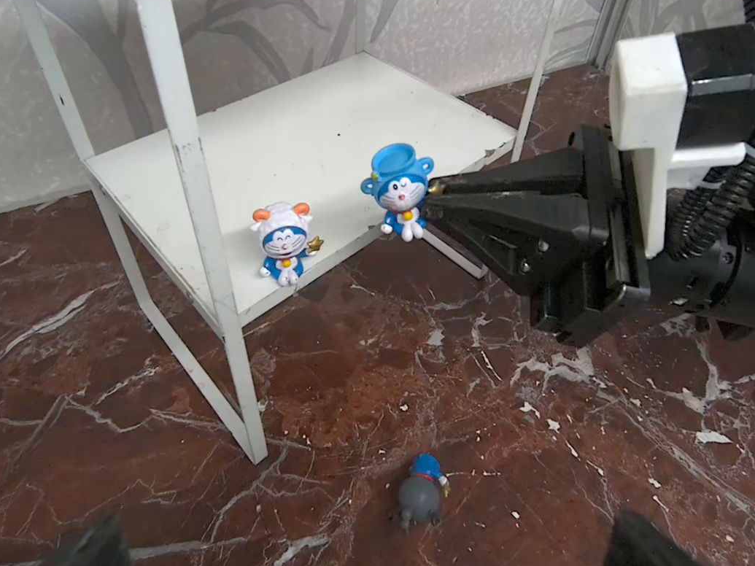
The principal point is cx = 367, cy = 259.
Prompt: How far is the white-capped Doraemon figurine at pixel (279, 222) from the fingertips along the camera's axes (x forward, y left, z up)? Express x, y, z in millimeters as the signed offset from the fingertips to it.
Response: [177, 47, 71]

Prompt: Tell me the x, y and z of the blue toy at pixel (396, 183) as seen from the camera, in millimeters, with x forward, y left, z up.
Response: [245, -15, 37]

